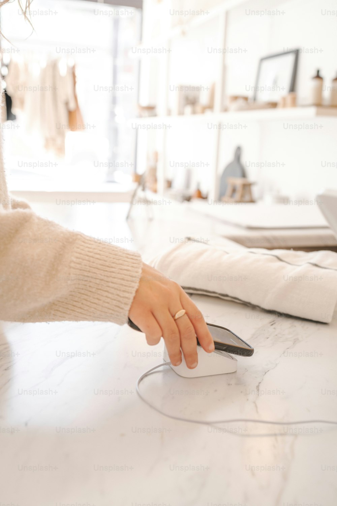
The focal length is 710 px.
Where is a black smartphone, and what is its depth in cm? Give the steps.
Pixel: (220, 339)
Endpoints: (129, 319), (253, 348)
Size in pixels = √((253 - 129)² + (348 - 319)²) = 127 px
Real size ≈ 14.0 cm
Depth = focal length × real size / size in pixels = 710 × 14.0 / 127 = 78.3 cm
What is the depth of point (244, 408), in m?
0.710
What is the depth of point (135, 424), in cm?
68.0
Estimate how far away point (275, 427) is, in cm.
68.2
